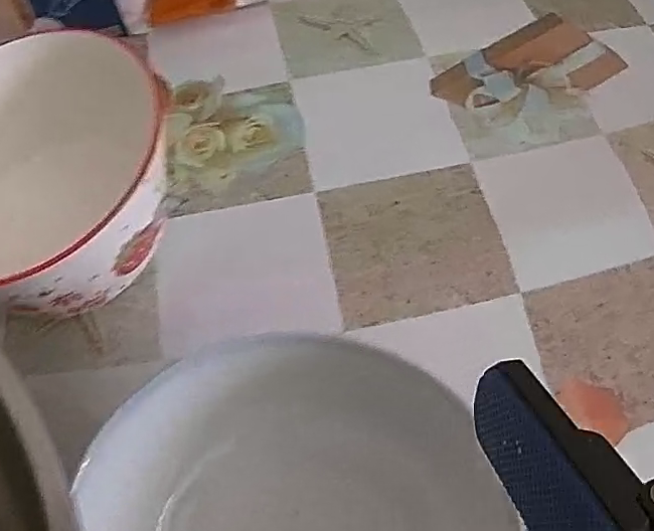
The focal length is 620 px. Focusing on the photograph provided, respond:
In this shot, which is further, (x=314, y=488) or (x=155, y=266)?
(x=155, y=266)

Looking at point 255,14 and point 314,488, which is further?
point 255,14

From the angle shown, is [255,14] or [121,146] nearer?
[121,146]

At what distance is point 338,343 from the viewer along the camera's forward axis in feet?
0.54

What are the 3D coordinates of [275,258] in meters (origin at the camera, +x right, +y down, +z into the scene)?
(-0.020, -0.002, 0.235)

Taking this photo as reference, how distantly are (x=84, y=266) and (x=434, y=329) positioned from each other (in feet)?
0.40

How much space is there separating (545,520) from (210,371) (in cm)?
10.1

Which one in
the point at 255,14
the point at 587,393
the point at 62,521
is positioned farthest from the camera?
the point at 255,14

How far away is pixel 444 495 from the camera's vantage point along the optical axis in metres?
0.16

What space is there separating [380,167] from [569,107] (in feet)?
0.31

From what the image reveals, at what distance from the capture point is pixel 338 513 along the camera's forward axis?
0.18 metres

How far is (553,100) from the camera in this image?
26.4 cm

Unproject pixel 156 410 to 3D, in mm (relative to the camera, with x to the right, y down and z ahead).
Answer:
(-44, 40, 159)

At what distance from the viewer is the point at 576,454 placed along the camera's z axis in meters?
0.08

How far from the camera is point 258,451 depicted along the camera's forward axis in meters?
0.18

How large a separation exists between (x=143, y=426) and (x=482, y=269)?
13.5 centimetres

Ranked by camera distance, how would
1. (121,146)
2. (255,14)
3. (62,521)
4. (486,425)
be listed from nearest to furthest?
(486,425) < (62,521) < (121,146) < (255,14)

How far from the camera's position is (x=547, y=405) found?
9.5 cm

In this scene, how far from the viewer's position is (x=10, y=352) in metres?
0.22

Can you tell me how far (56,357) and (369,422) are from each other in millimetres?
124

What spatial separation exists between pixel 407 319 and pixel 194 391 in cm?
8.8

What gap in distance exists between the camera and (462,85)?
0.27 metres

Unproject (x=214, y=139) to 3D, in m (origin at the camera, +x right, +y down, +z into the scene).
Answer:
(-0.049, -0.055, 0.263)
